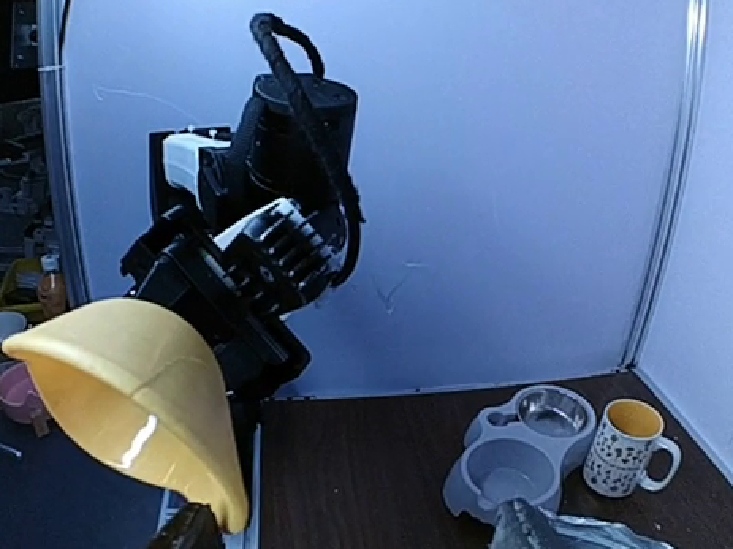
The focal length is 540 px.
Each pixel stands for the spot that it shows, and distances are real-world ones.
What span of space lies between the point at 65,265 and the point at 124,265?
593mm

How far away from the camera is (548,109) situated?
0.77 m

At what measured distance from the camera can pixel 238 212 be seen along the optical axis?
0.33 m

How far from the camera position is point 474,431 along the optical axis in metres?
0.75

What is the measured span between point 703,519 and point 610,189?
1.823 feet

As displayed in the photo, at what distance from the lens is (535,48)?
0.73 meters

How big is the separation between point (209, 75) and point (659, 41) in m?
0.72

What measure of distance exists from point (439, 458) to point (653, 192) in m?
0.59

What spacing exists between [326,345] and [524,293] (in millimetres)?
350

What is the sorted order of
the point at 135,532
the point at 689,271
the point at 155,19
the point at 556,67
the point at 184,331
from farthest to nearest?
the point at 689,271
the point at 556,67
the point at 155,19
the point at 135,532
the point at 184,331

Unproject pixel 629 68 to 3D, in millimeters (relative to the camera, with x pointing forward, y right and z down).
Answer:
(762, 433, -329)

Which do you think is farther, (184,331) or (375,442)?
(375,442)

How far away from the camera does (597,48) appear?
2.430 feet

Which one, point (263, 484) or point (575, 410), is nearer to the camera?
point (263, 484)

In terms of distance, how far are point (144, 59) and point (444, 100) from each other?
0.43 meters

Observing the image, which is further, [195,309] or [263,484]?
[263,484]

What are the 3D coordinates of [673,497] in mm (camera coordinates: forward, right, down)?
(662, 454, 335)

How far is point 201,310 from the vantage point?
9.25 inches

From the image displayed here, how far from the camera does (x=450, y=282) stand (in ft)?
2.86

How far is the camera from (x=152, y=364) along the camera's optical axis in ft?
0.37

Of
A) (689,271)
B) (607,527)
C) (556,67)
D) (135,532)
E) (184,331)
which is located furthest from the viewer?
(689,271)

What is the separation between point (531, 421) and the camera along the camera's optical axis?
801 mm

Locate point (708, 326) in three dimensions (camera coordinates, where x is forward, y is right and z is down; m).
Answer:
(0.794, 0.587, 0.097)
